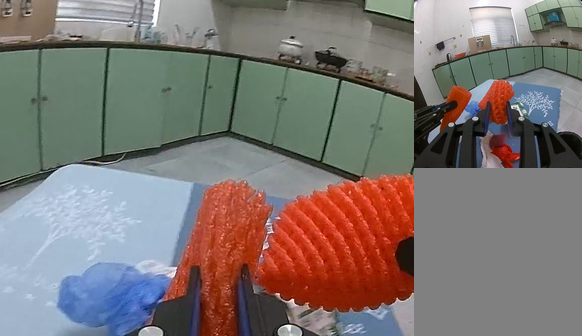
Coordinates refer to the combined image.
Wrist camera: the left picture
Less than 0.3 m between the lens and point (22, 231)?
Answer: no
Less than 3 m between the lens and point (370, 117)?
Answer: yes
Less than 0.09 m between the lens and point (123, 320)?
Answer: no
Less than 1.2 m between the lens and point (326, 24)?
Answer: no
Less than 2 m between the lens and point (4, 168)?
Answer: yes
